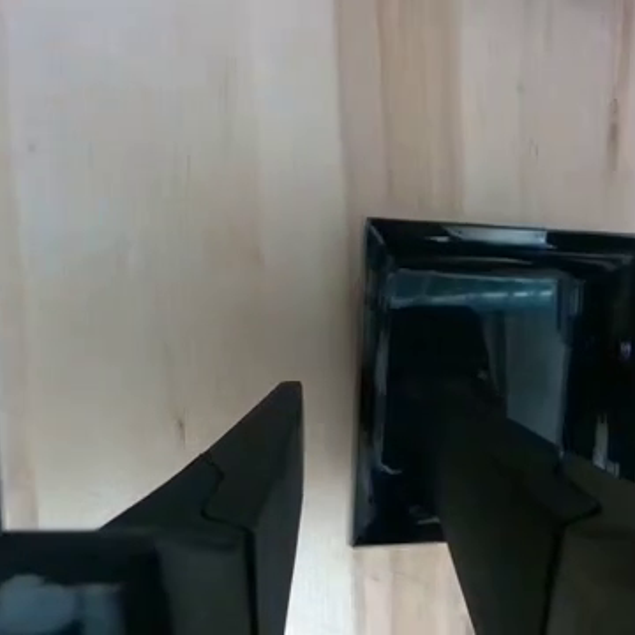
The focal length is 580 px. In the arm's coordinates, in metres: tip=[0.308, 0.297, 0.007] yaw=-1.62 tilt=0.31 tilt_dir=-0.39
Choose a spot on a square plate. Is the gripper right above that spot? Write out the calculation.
Square plate: pixel (510, 381)
Spot straight below the gripper: (378, 412)
Error right in the image ≈ 0.027 m
Error up in the image ≈ 0.005 m
Image right, in the arm's axes = (cos(yaw), sin(yaw)) = (cos(-1.62), sin(-1.62)) = (-0.049, -0.999)
Image up, in the arm's axes = (-sin(yaw), cos(yaw)) = (0.999, -0.049)
Move = error right × image right + error up × image up = 0.027 × (-0.049, -0.999) + 0.005 × (0.999, -0.049) = (0.004, -0.027) m
New position = tip + move = (0.308, 0.297) + (0.004, -0.027) = (0.312, 0.270) m
Distance to move = √(0.004² + (-0.027)²) = 0.027 m
Lined up (within 0.02 m)? 0.027 ≥ 0.02, so no
